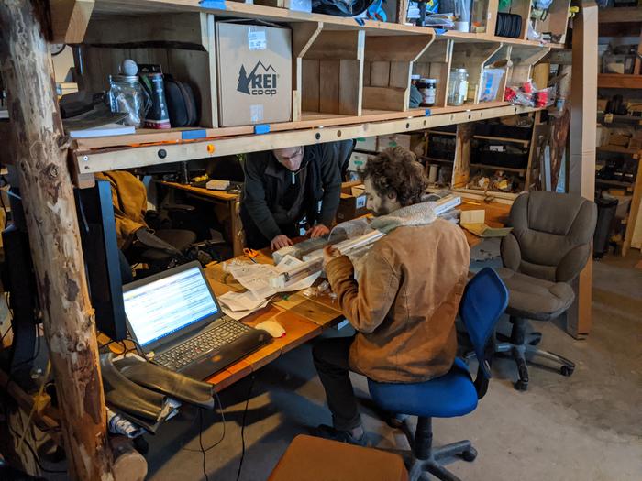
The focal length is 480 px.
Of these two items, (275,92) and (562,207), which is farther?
(562,207)

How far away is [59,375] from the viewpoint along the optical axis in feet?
4.05

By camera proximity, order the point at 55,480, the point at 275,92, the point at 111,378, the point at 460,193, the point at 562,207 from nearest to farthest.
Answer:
the point at 111,378 < the point at 275,92 < the point at 55,480 < the point at 562,207 < the point at 460,193

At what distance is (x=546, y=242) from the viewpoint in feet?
10.0

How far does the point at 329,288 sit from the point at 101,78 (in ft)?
3.99

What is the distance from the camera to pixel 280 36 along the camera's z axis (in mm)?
1596

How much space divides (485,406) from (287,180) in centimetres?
166

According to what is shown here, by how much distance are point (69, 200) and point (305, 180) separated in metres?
1.82

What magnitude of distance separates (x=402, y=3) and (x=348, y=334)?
209cm

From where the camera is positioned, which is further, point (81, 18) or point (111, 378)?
point (111, 378)

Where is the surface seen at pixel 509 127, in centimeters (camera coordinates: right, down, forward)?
(155, -93, 398)

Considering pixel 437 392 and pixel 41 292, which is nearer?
pixel 41 292

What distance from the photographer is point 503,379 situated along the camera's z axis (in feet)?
9.36

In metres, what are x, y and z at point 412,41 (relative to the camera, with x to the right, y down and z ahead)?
(0.40, -0.87, 2.12)

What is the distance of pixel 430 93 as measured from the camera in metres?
2.45

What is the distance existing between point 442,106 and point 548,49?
118cm

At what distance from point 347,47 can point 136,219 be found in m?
2.13

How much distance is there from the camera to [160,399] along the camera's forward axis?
130 cm

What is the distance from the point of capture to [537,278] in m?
3.01

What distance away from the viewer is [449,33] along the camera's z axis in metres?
2.23

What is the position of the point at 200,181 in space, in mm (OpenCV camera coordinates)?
(-1119, -544, 4488)

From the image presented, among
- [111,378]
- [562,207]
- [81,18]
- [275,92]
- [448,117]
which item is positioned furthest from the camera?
[562,207]

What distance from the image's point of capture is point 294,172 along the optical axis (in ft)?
9.02
